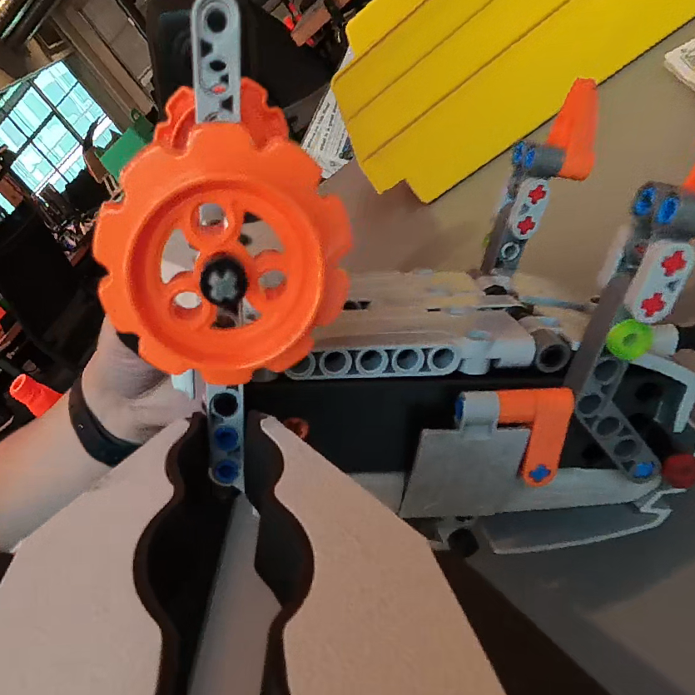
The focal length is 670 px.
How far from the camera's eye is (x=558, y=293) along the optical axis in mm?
200

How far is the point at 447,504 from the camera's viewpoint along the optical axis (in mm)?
165

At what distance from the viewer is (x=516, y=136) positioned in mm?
466

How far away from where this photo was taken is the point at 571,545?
0.195m

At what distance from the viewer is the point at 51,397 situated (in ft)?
3.993

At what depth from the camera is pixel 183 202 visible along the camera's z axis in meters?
0.107

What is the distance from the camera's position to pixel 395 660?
2.93 inches
